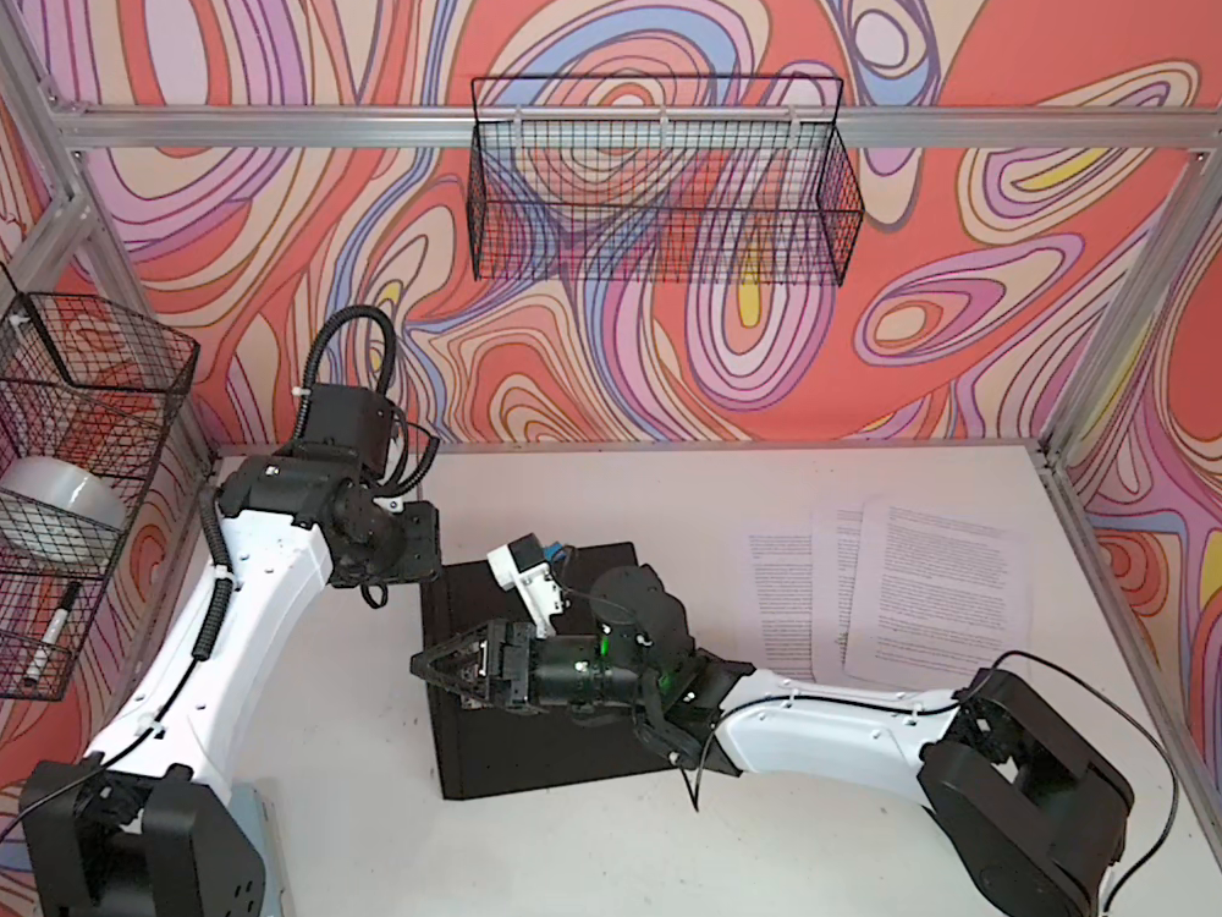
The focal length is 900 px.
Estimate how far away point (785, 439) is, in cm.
127.9
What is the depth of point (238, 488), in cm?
57.6
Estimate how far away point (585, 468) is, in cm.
127.4
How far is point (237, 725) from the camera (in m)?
0.497
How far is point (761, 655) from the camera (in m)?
1.024
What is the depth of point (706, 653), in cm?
72.6
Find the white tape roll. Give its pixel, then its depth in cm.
(80, 488), 75.7 cm
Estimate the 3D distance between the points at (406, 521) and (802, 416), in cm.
68.5
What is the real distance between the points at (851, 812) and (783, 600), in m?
0.264
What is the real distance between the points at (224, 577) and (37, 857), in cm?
16.5
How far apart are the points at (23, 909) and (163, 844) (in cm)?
60.5
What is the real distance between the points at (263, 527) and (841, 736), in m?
0.387
